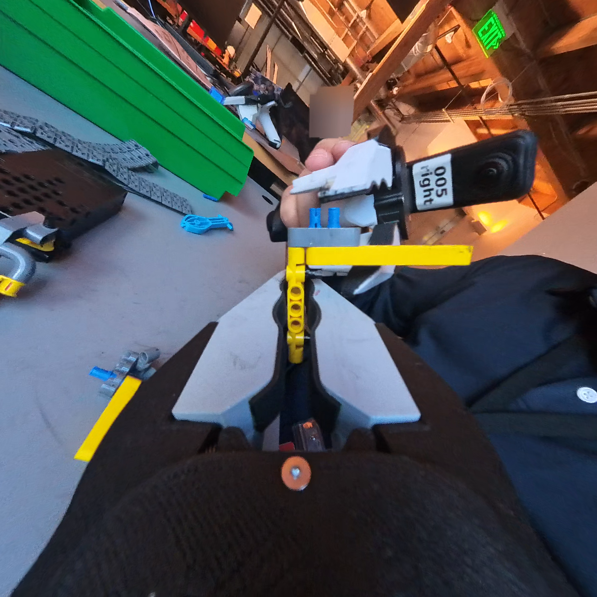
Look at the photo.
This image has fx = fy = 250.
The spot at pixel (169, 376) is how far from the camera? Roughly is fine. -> Roughly 7 centimetres.
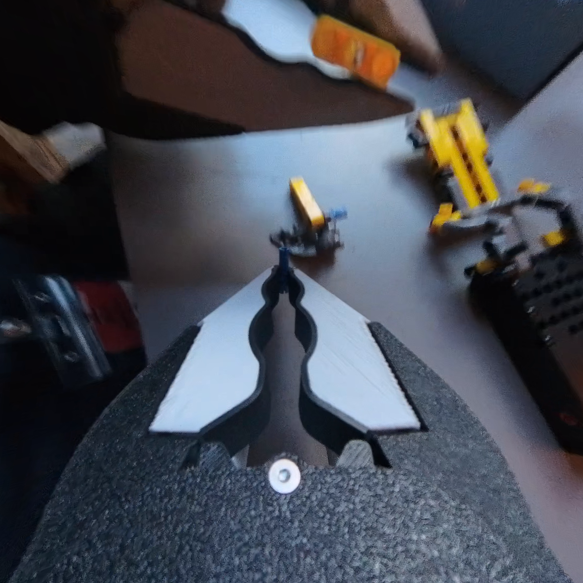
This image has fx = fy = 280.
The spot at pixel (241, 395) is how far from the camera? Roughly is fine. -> Roughly 7 centimetres.
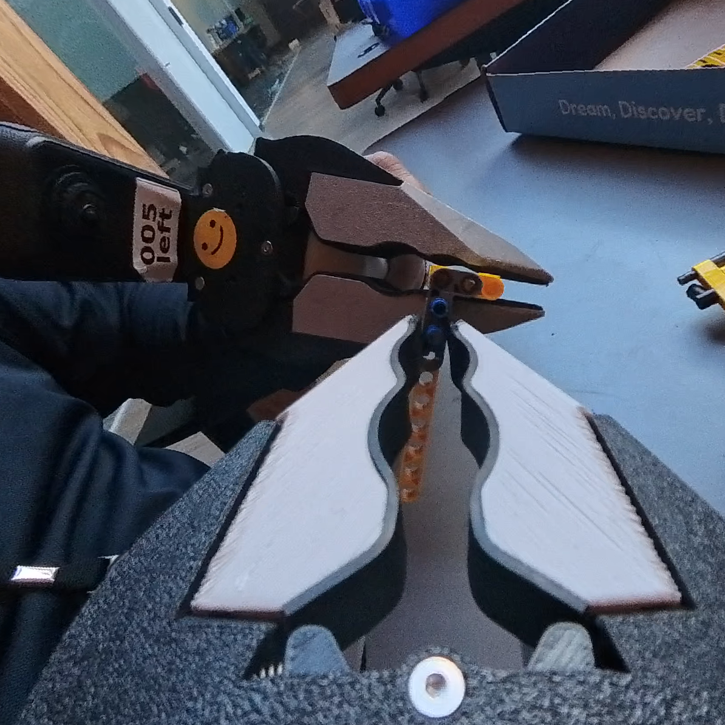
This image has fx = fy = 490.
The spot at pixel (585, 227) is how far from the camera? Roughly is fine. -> Roughly 31 centimetres.
